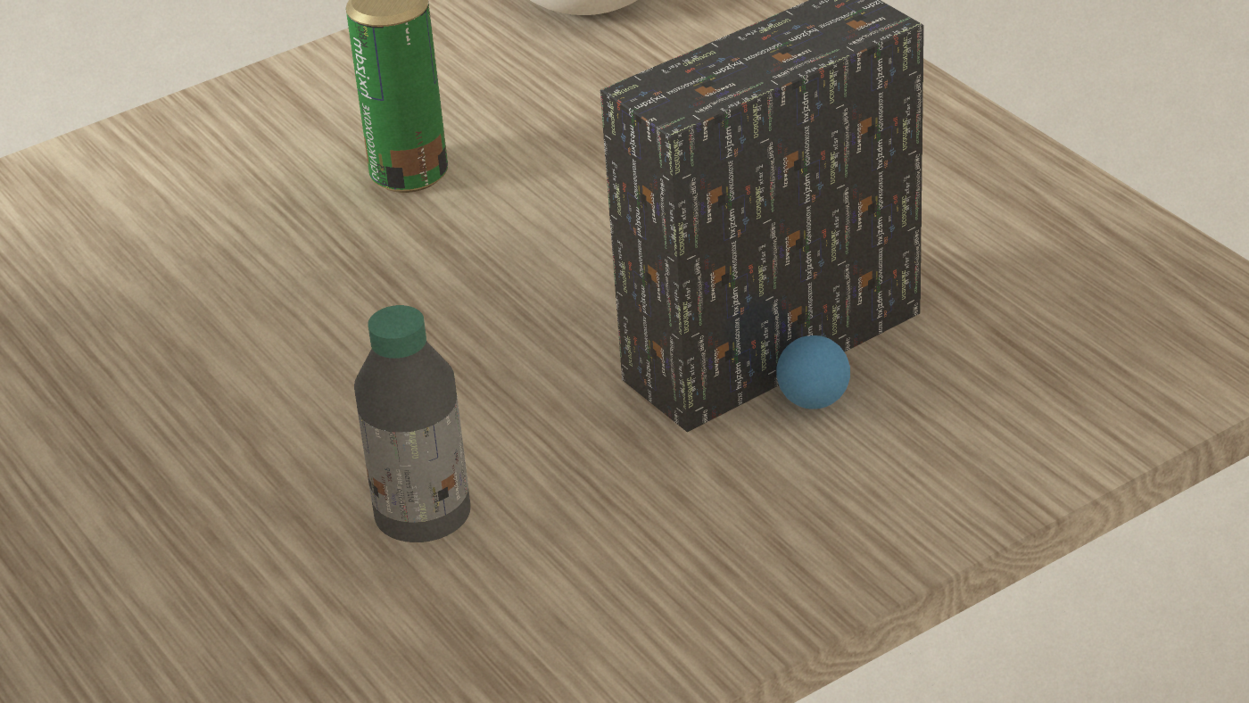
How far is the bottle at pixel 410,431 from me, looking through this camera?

about 1.39 m

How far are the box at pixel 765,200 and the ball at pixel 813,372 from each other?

about 0.11 m

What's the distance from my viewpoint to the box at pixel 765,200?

about 1.44 m

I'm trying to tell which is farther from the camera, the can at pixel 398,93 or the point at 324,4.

the point at 324,4

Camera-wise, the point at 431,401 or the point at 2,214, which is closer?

the point at 431,401

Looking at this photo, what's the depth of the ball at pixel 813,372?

about 1.48 m

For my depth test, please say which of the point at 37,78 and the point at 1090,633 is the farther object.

the point at 37,78

